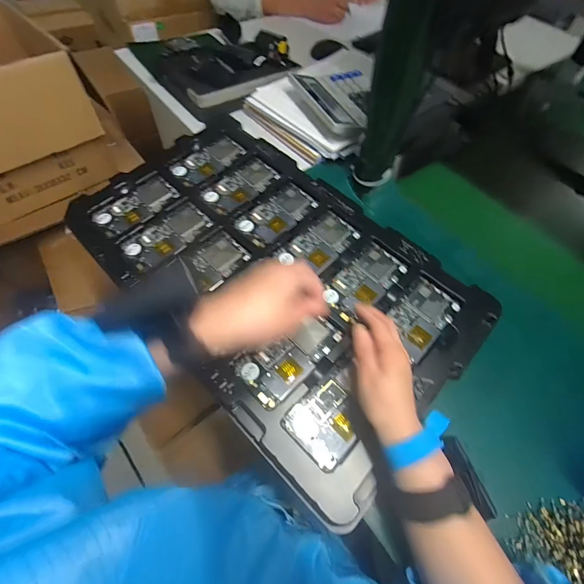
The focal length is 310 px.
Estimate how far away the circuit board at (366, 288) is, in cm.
42.8
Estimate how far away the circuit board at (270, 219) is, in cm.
47.9
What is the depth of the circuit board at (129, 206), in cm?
48.9
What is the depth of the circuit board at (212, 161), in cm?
53.4
